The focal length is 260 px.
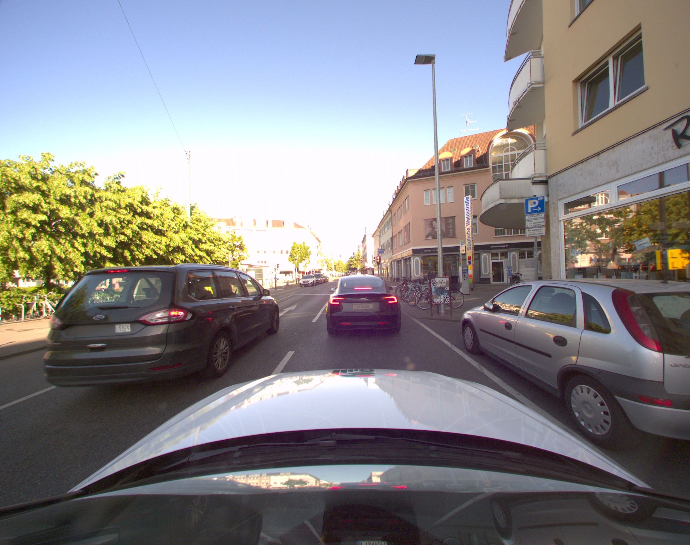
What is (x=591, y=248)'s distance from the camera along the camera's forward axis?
8232mm

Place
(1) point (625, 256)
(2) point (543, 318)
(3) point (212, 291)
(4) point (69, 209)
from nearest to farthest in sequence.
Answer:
(2) point (543, 318), (3) point (212, 291), (1) point (625, 256), (4) point (69, 209)

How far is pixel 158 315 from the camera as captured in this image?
119 inches

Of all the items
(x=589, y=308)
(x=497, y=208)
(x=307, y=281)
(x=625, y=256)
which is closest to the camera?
(x=589, y=308)

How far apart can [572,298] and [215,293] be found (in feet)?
15.2

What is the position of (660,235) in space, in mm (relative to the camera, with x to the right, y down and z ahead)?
(10343, -1160, 8582)

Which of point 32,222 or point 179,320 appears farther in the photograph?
point 32,222

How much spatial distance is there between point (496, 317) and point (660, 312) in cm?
167

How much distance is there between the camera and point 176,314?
3137 millimetres

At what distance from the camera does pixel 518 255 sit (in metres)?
23.9

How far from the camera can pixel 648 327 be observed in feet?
7.69

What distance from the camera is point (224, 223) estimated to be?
75811 millimetres

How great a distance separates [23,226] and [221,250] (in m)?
12.2

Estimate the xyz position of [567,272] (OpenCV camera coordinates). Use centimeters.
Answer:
(682, 4, 809)

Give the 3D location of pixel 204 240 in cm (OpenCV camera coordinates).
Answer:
(-1113, -229, 1972)

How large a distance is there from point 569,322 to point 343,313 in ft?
13.2

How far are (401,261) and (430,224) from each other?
23.6 feet

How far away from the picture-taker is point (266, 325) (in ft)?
19.7

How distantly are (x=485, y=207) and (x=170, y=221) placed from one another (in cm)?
1755

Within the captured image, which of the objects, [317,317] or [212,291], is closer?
[212,291]

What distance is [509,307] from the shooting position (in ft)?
12.0

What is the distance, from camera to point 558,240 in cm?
824

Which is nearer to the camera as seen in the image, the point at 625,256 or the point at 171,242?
the point at 625,256
